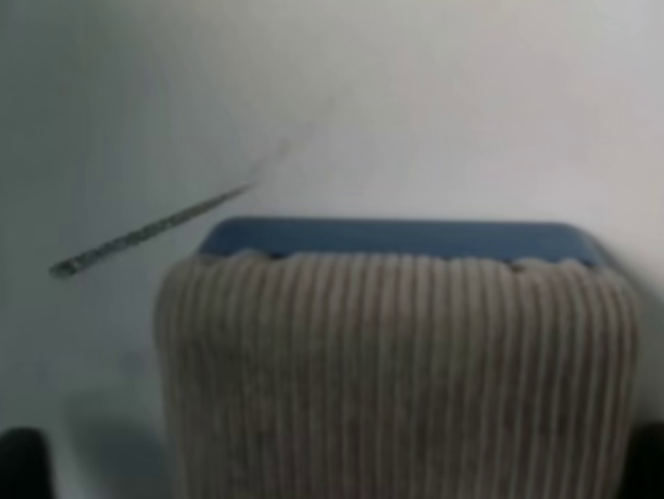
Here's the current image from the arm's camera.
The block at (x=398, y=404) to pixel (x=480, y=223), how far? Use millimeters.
About 30 millimeters, straight-line.
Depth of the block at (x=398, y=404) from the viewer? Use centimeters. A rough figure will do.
Looks like 10 centimeters.
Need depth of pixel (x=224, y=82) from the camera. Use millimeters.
107 millimeters from the camera.
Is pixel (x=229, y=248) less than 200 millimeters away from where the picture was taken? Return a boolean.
True
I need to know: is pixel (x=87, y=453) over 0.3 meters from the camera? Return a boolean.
False
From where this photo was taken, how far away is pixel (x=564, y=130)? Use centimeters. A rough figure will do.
11 centimeters from the camera.
